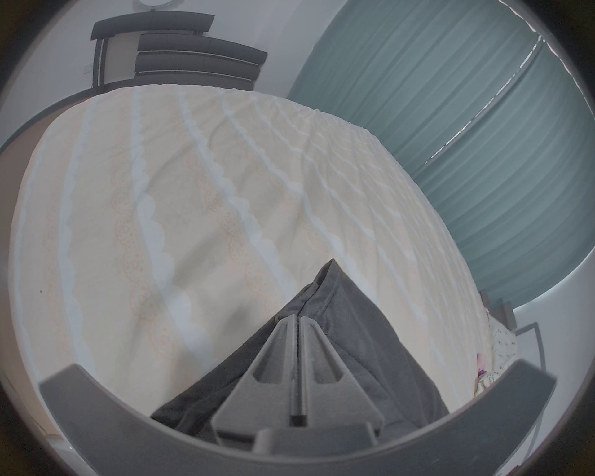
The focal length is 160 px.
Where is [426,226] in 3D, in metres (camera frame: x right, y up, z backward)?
(0.452, 0.041, -0.463)

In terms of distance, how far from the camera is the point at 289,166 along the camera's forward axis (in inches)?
8.66

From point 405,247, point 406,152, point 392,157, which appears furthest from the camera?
point 406,152

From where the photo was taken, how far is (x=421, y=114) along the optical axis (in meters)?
0.87

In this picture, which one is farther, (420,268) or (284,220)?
(420,268)

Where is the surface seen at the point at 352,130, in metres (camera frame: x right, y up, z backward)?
(0.254, 0.492, -0.624)

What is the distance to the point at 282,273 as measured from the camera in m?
0.13

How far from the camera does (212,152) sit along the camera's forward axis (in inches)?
6.54

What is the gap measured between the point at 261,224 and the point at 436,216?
0.98 metres

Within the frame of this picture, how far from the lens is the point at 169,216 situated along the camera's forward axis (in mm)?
107

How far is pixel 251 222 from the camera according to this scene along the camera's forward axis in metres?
0.14

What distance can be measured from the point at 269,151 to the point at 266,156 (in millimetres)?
17

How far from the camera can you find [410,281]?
0.733 feet

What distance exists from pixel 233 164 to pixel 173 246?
0.395 feet

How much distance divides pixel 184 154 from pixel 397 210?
39.4 centimetres

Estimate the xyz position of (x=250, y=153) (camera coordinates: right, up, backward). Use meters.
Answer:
(-0.063, 0.116, -0.200)

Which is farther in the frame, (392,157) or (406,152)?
(406,152)

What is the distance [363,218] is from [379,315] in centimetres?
14.5

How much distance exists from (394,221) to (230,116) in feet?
1.21

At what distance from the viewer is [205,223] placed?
12.1cm

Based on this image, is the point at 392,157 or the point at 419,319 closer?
the point at 419,319

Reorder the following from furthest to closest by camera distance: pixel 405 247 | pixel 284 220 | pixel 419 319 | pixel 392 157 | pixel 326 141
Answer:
pixel 392 157, pixel 326 141, pixel 405 247, pixel 419 319, pixel 284 220

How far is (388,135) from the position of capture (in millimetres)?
1141
